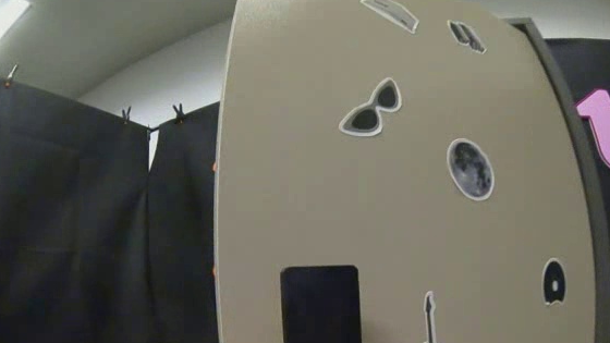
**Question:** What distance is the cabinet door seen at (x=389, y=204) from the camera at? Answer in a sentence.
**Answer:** The cabinet door seen at (x=389, y=204) has a depth from the camera of 188 mm.

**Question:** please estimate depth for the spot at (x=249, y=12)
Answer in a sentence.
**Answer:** The camera is separated from the spot at (x=249, y=12) by 207 mm.

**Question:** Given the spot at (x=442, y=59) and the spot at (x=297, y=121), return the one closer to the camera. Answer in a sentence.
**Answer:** In the depth comparison of the spot at (x=442, y=59) and the spot at (x=297, y=121), the closer one is the spot at (x=297, y=121).

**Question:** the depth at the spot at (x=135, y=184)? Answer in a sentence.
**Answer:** The camera is separated from the spot at (x=135, y=184) by 1114 mm.

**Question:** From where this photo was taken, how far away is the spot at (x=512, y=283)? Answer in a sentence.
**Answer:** The distance between the lens and the spot at (x=512, y=283) is 202 mm.

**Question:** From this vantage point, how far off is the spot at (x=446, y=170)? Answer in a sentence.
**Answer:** The distance from the camera to the spot at (x=446, y=170) is 213 mm.

